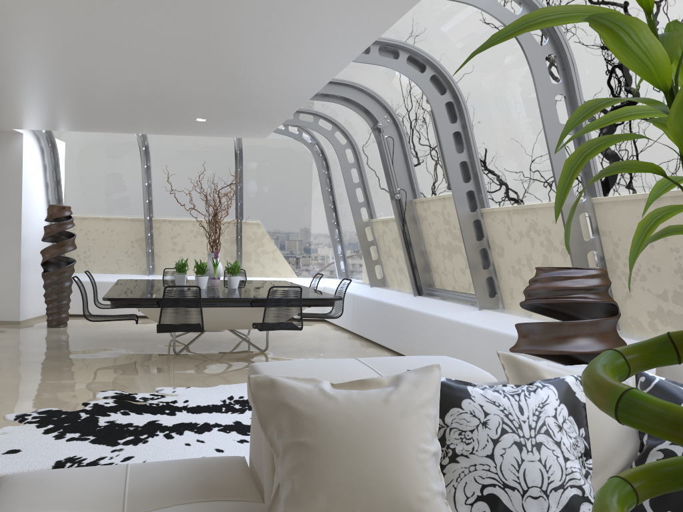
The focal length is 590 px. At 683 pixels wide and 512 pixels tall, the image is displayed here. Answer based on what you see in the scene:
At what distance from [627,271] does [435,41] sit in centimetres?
259

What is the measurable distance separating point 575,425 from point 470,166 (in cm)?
425

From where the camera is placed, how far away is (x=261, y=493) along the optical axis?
2136mm

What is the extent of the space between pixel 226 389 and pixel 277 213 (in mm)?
5464

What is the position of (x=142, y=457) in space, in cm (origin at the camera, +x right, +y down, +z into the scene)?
(-121, 122, 360)

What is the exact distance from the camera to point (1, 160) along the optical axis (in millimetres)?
8924

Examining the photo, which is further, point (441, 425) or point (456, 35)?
point (456, 35)

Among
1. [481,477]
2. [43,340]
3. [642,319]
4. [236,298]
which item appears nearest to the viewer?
[481,477]

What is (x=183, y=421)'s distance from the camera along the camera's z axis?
4.34 meters

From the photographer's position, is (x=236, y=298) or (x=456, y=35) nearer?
(x=456, y=35)

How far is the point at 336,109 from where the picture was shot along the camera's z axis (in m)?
8.09

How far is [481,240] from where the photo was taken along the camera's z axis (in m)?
5.91

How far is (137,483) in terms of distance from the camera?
6.76ft

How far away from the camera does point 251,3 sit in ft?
12.7

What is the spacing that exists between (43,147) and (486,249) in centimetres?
750

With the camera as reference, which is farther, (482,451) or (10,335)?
(10,335)

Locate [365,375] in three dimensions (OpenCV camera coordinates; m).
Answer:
(0.09, 0.45, 2.23)

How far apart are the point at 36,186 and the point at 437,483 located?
9473 mm

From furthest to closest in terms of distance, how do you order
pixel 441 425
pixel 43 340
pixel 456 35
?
pixel 43 340, pixel 456 35, pixel 441 425

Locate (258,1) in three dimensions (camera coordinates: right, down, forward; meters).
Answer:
(-0.54, -1.65, 3.84)

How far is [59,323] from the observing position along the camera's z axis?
28.8ft

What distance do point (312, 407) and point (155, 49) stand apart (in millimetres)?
4083

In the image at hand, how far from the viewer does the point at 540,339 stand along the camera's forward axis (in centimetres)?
348
